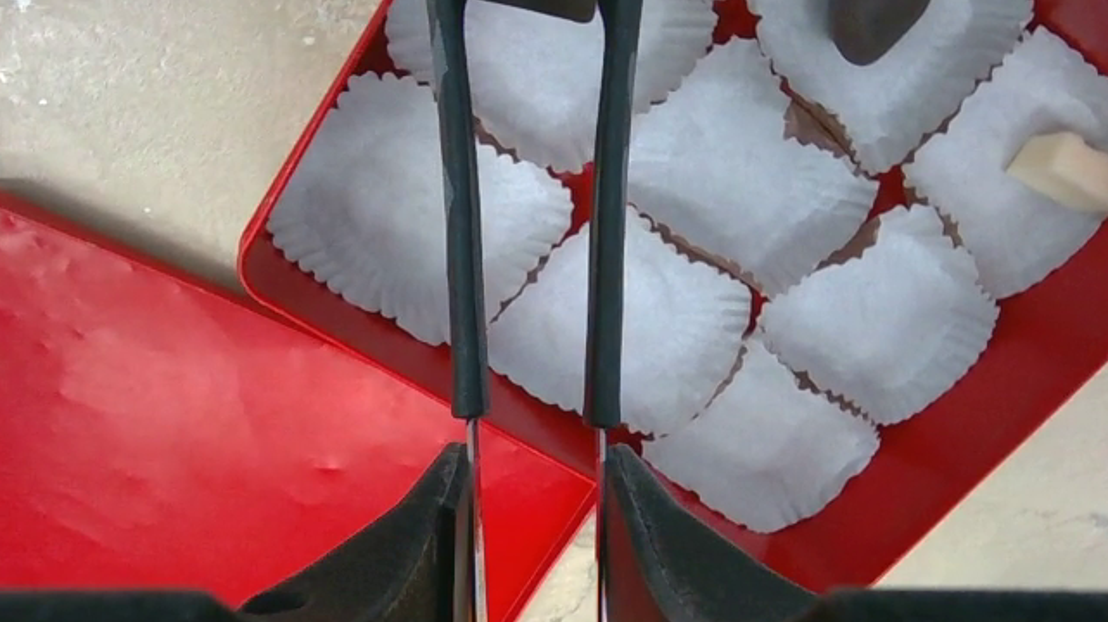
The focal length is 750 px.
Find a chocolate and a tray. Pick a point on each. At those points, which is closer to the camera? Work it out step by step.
Chocolate: at (866, 16), depth: about 22.8 cm
Tray: at (1081, 313), depth: about 26.4 cm
Comparison: 22.8 < 26.4
Closer: chocolate
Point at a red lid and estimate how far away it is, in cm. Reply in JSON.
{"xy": [133, 437], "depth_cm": 27.6}
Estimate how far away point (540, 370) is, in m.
0.273
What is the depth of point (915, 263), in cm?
27.4
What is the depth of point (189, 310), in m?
0.257
